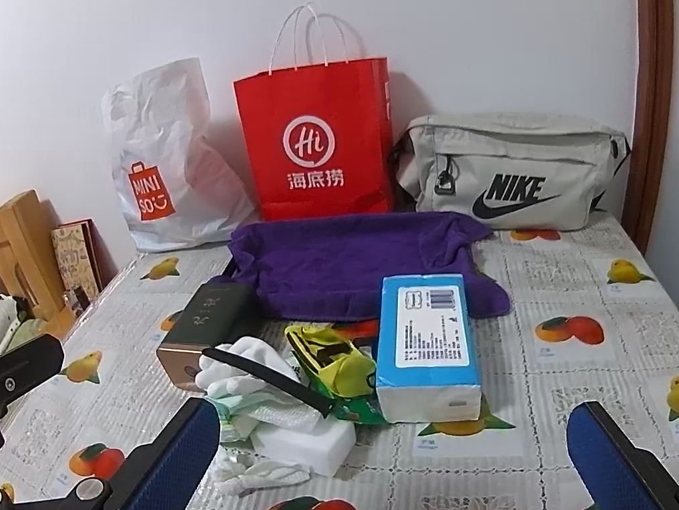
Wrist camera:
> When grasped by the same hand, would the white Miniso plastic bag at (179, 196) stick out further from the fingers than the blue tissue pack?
Yes.
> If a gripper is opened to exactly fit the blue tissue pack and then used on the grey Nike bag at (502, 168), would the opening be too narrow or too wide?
Too narrow.
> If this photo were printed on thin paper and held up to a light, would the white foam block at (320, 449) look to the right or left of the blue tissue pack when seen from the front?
Left.
